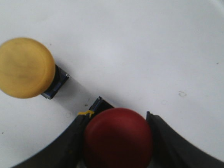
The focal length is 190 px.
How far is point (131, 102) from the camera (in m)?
0.206
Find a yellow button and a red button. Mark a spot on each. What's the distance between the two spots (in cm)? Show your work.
Yellow button: at (24, 67), depth ≈ 11.9 cm
Red button: at (118, 145), depth ≈ 9.6 cm
Offset in the image plane ≈ 7.1 cm
Depth offset = 11.9 − 9.6 = 2.3 cm
Distance = √(offset in the image plane² + depth offset²) = √(7.1² + 2.3²) = 7.5 cm
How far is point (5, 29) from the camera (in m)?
0.188
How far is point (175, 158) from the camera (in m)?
0.068
